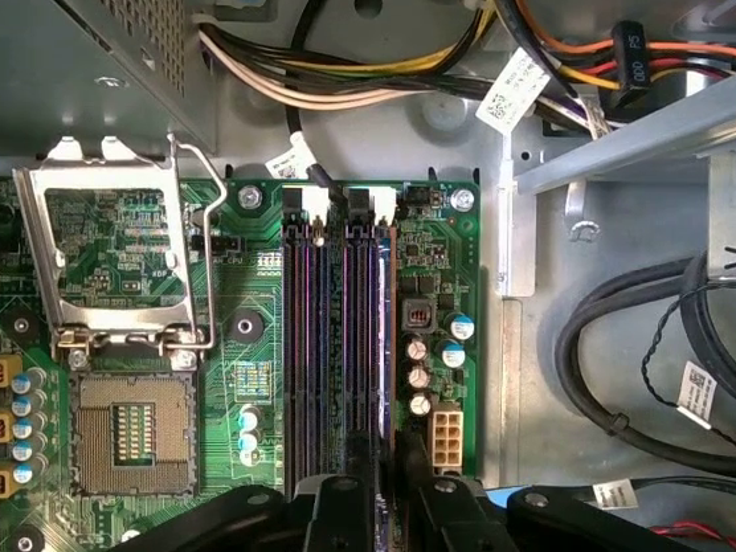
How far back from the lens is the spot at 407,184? The spot at 407,184 appears at a camera distance of 17.9 centimeters.
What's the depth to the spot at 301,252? The range from the camera to the spot at 301,252 is 16.8 centimeters.
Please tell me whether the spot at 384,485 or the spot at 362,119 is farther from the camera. For the spot at 384,485 versus the spot at 362,119, the deeper object is the spot at 362,119.
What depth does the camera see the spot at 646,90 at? The spot at 646,90 lies at roughly 15.9 centimeters from the camera.
